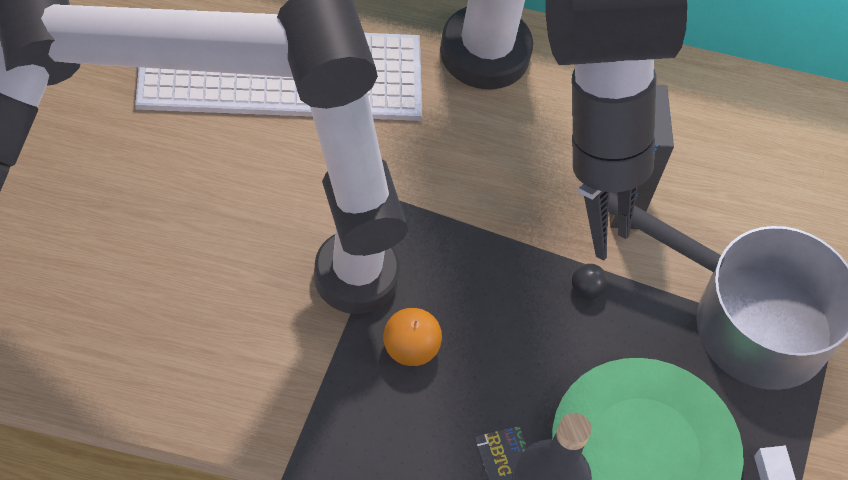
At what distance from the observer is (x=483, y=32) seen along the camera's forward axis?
1.911 metres

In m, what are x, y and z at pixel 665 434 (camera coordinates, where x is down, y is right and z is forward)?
(0.222, 0.276, 1.739)

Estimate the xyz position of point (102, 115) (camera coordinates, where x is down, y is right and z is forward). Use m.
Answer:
(-0.155, -0.399, 1.890)

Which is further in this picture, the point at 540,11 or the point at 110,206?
the point at 540,11

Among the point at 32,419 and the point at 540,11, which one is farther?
the point at 540,11

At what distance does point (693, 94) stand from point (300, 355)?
25.38 inches

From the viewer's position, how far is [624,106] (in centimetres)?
133.0

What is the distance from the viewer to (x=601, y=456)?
1.717 metres

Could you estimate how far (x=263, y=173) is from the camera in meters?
1.870

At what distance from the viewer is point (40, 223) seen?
5.914ft

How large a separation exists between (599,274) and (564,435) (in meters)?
0.428

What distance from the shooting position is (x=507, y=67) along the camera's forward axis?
76.72 inches

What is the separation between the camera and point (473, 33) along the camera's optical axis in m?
1.924

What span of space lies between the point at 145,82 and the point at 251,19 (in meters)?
0.519

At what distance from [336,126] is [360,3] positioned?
1.935ft

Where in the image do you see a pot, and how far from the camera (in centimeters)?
[765, 300], 184.5 centimeters

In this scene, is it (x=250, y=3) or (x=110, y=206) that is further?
(x=250, y=3)

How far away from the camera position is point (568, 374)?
5.808 ft
